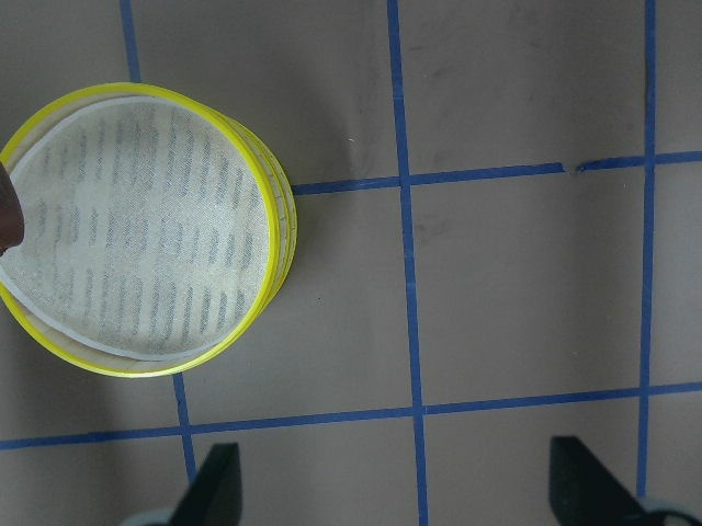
> Which has the lower depth value, the surface at (296,307) or the surface at (44,166)?
The surface at (44,166).
> Compute the depth of the surface at (563,169) in camera coordinates.
48.6 centimetres.
> Where along the depth axis is the surface at (634,343), counting from the camera?
51.8 centimetres.
> Is the surface at (445,324) at less than 31 centimetres from the camera? Reply YES or NO.
NO.
> Please estimate how far the surface at (44,166) lies from the surface at (296,307).
24.7 centimetres.
> What's the depth of the surface at (448,364) in this frame?
52.0 centimetres.
> How far off is the surface at (330,167) from whoever took this picture?
48.3 centimetres.
